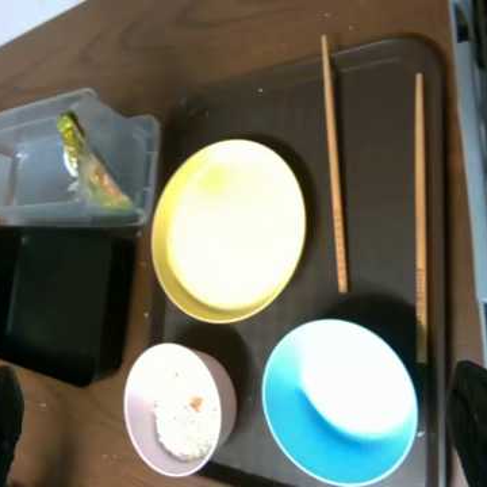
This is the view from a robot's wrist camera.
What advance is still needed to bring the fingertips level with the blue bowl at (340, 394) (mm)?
roughly 211 millimeters
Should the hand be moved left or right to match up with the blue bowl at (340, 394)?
right
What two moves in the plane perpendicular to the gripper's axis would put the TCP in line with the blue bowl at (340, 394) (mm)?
right: 95 millimeters, then down: 199 millimeters
